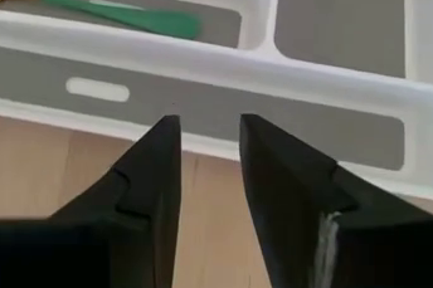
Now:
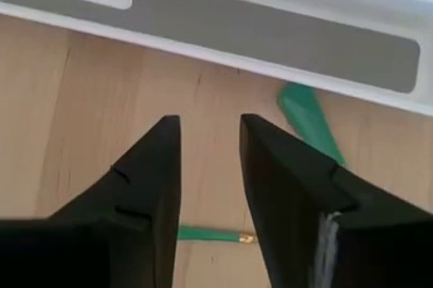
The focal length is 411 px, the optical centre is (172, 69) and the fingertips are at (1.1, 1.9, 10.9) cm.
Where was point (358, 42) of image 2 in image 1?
[344, 123]
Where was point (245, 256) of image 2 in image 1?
out of view
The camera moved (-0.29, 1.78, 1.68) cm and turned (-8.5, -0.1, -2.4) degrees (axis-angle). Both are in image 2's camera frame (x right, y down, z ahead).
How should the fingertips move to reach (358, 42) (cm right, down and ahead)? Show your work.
Match in image 1: (344, 123)
Lens distortion: small
Without the rotation = (344, 123) rotated by (8.5, 0.1, 2.4) degrees = (342, 69)
Disparity in y = 69 - 42 = 27 px
Pixels from centre = 69 - 69 = 0 px
Depth = (focal length * move down - pixels from centre * move ahead) / disparity = (411 * 1.78 - 0 * 1.68) / 27 = (731.58 - 0) / 27 = 731.58 / 27 = 27.1 cm
Right of the camera = (x - centre x) * depth / focal length = (358 - 172) * 27.1 / 411 = 12.3 cm
Down from the camera = (y - centre y) * depth / focal length = (42 - 69) * 27.1 / 411 = -1.8 cm
Offset = (right, down, depth) - fingertips = (12.3, -1.8, 27.1) - (1.1, 1.9, 10.9) = (11.2, -3.7, 16.2) cm
Is that point where the fingertips would close? no
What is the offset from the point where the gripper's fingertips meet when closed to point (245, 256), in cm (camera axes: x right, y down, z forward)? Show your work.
Match in image 1: out of view, so can't triangulate
Depth: about 24.0 cm
Right of the camera = (x - centre x) * depth / focal length = (245 - 172) * 24.0 / 411 = 4.3 cm
Down from the camera = (y - centre y) * depth / focal length = (256 - 69) * 24.0 / 411 = 10.9 cm
Offset = (right, down, depth) - fingertips = (4.3, 10.9, 24.0) - (1.1, 1.9, 10.9) = (3.2, 9.0, 13.1) cm
Is that point where the fingertips would close? no
